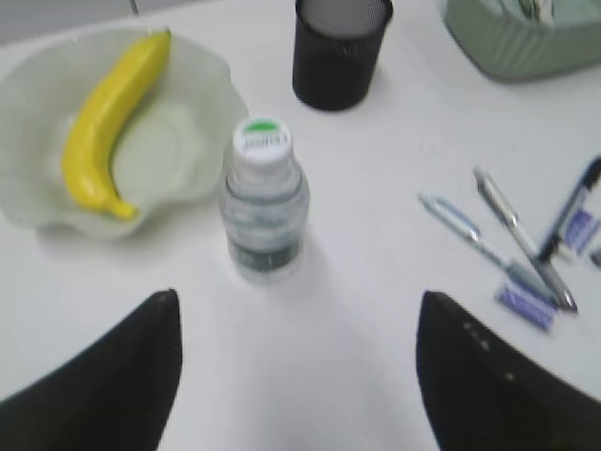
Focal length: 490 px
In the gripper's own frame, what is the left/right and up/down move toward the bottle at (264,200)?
left: 1.7 cm and down: 2.5 cm
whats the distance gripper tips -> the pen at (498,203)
34.7 cm
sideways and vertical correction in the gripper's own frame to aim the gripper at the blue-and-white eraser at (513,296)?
right: 16.9 cm and down: 13.2 cm
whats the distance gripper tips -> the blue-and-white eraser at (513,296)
31.2 cm
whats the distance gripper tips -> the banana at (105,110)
35.2 cm
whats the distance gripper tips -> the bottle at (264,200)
15.9 cm
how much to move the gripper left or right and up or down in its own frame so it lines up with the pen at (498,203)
right: 17.5 cm and down: 8.1 cm
